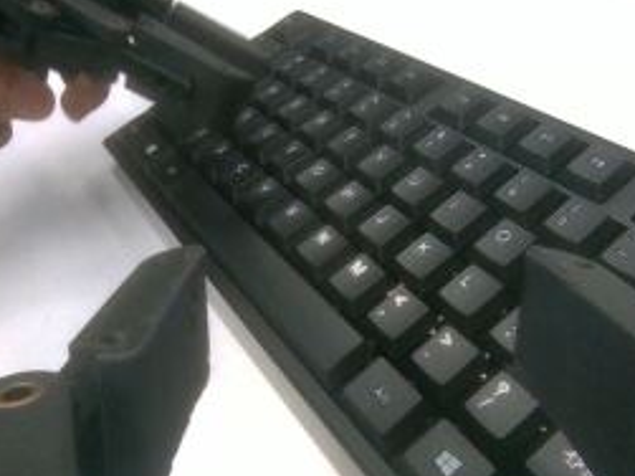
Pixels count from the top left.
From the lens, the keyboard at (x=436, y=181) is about 18.5 centimeters away.
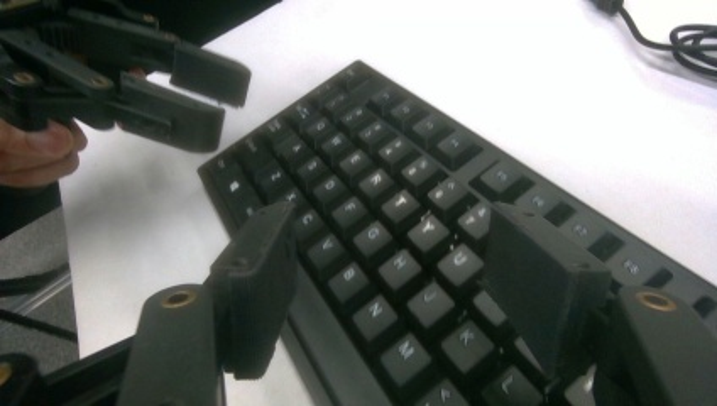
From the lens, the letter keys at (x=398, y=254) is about 15.0 centimeters away.
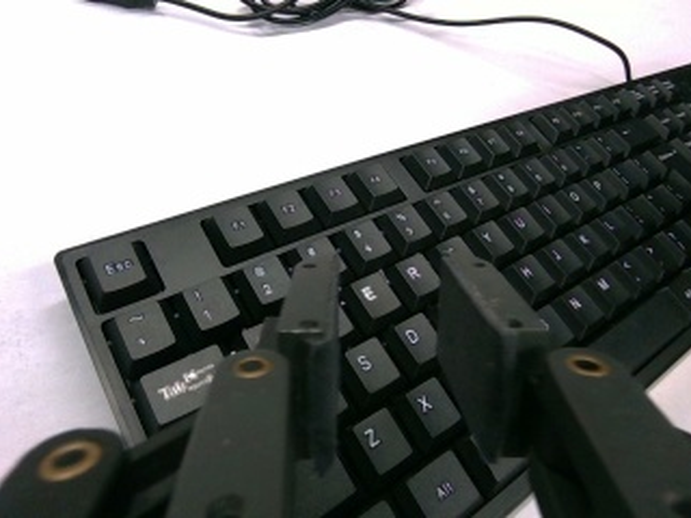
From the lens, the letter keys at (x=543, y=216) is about 19.3 centimeters away.
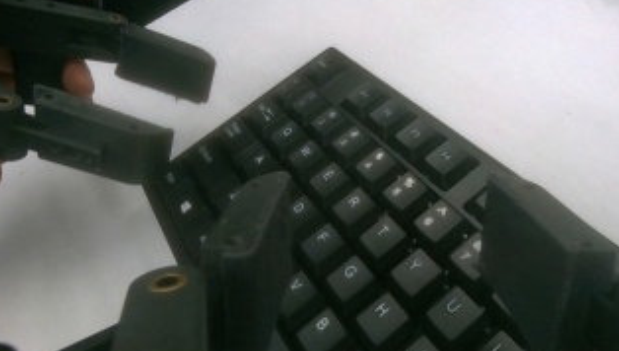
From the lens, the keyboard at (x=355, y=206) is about 17.0 centimeters away.
